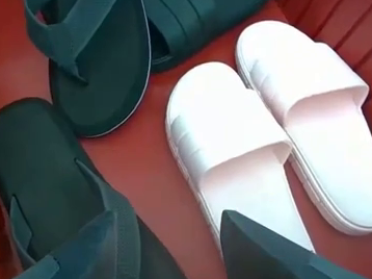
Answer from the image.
<question>What is the Euclidean distance from the gripper fingertips to the black flip-flop located at (72, 214) (mm)? Leave out the unit.</question>
<answer>206</answer>
<question>Are the gripper and the pink slides located at (229, 145) aligned to within 45mm? Reply YES or NO.</question>
<answer>NO.</answer>
<question>How far away from the viewer does the pink slides located at (229, 145) sit (mm)? Leave out the unit.</question>
<answer>298</answer>
